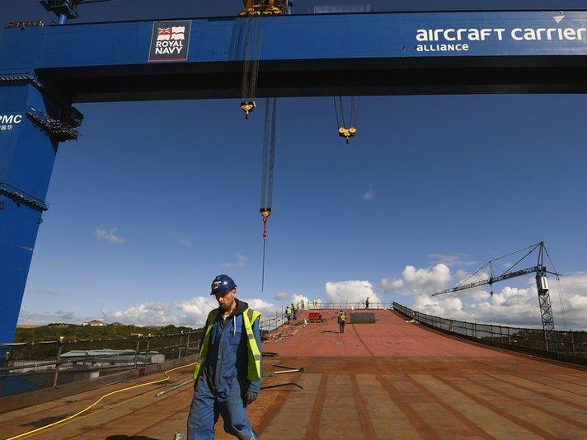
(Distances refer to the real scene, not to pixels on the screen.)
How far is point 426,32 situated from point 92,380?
20.6 metres

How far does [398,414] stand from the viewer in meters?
5.90

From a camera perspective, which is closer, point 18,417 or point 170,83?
point 18,417

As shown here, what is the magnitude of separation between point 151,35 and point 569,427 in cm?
2355

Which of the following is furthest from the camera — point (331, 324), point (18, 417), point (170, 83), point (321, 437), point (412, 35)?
point (331, 324)

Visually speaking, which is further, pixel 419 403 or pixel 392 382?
pixel 392 382

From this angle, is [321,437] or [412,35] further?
[412,35]

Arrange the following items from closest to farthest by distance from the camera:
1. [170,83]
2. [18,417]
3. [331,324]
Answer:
[18,417] → [170,83] → [331,324]

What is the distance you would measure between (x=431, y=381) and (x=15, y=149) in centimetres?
2062

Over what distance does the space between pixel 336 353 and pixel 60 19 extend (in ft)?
82.3

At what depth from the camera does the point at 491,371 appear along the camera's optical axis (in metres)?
10.9

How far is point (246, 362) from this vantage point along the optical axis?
150 inches

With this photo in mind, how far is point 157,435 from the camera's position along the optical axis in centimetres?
517

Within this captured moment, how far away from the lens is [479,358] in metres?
14.1

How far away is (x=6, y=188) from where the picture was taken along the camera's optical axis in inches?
704

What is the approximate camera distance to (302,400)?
23.8ft

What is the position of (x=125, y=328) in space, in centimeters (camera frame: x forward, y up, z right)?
(6843, -1932, -2941)

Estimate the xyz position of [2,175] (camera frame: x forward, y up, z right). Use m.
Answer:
(18.30, 2.08, -13.35)

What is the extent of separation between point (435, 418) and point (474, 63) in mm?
18963

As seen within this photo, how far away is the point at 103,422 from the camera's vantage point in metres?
5.99

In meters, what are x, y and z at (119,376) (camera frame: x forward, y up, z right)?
(10.47, -4.25, -4.65)

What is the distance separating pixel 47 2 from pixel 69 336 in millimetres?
48641

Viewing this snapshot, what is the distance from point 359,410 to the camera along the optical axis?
6.28m
